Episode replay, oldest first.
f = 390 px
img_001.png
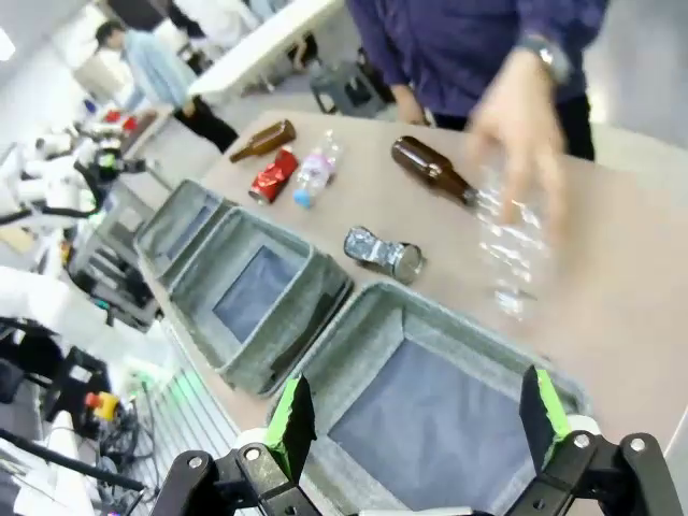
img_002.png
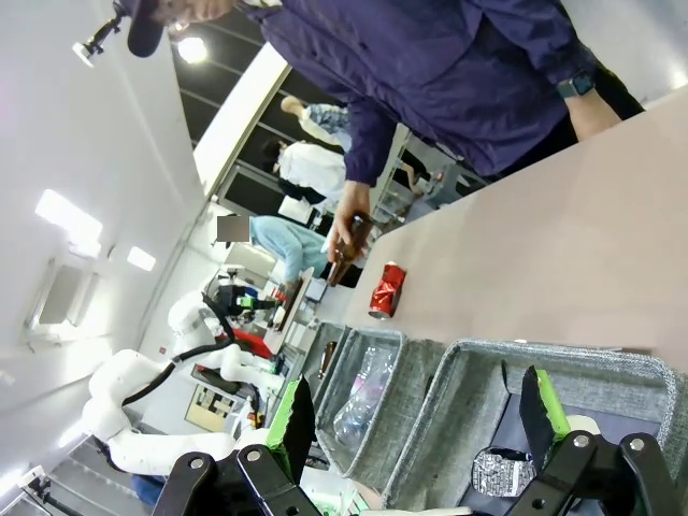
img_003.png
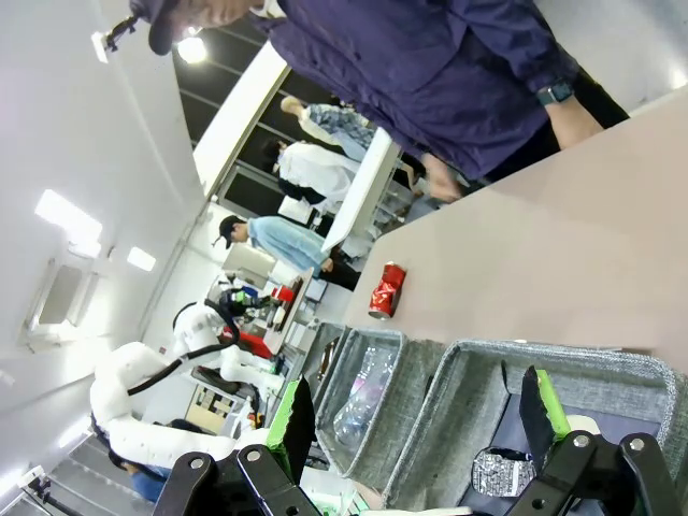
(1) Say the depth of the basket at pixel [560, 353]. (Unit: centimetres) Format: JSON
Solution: {"estimate_cm": 25.9}
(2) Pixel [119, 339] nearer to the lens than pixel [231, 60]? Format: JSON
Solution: {"estimate": true}
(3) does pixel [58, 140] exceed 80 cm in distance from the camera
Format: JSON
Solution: {"estimate": true}
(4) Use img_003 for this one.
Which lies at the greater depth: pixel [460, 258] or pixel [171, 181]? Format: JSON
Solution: {"estimate": "pixel [171, 181]"}
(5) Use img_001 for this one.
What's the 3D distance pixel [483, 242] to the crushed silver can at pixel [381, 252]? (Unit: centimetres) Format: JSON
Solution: {"estimate_cm": 13.2}
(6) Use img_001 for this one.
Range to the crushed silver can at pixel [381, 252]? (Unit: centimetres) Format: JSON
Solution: {"estimate_cm": 50.8}
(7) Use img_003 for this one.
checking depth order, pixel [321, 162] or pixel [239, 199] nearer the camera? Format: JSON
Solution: {"estimate": "pixel [321, 162]"}
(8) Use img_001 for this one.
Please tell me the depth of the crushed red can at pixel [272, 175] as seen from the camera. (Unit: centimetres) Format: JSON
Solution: {"estimate_cm": 77.2}
